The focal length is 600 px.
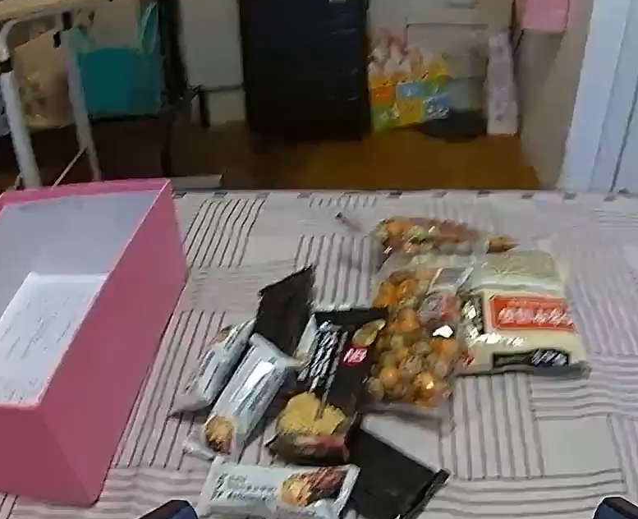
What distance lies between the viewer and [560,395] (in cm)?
44.5

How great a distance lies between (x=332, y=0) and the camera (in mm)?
1594

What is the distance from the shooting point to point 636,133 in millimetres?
1371

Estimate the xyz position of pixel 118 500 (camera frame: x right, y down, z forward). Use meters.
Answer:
(-0.146, 0.163, 0.391)

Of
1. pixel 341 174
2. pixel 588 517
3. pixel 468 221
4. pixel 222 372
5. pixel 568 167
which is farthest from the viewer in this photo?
pixel 341 174

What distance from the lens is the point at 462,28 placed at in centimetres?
187.7

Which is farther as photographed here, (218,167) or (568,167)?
(218,167)

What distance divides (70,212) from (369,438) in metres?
0.39

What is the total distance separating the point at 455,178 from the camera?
66.77 inches

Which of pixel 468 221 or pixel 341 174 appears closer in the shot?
pixel 468 221

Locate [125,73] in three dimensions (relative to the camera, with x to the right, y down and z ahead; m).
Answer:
(-0.534, -0.520, 1.566)

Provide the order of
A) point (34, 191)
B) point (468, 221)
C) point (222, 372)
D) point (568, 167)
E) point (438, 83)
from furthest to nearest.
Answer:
point (438, 83) → point (568, 167) → point (468, 221) → point (34, 191) → point (222, 372)

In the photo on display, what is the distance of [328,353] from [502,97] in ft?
5.45

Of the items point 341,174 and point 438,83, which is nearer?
point 341,174

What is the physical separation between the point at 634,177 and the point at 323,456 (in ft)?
4.54

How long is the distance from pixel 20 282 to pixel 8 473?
0.30m

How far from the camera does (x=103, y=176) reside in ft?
5.45

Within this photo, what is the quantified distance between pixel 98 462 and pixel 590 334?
0.42m

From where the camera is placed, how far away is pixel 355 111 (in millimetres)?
1825

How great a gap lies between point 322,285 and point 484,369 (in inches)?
7.39

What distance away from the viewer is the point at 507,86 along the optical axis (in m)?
1.85

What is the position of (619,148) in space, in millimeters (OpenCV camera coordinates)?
(748, -308, 1405)

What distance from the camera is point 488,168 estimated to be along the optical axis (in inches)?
68.78
